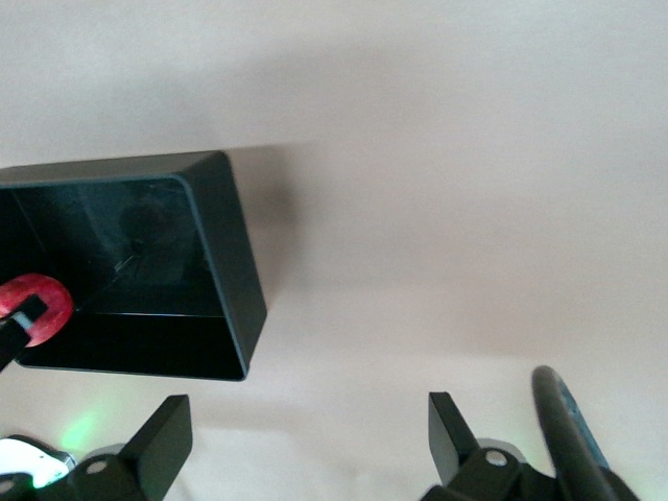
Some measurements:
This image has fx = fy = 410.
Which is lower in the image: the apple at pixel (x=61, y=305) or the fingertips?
The fingertips.
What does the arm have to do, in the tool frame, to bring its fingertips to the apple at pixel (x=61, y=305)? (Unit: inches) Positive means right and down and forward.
(-12.4, 1.6, 12.4)
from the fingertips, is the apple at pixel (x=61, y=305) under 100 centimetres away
Yes.
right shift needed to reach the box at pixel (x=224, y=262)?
No.
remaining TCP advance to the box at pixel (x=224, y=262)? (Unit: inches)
8.8
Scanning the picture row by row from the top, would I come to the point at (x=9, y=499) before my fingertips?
No.
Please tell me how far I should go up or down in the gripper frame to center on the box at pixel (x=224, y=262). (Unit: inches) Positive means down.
-1.0
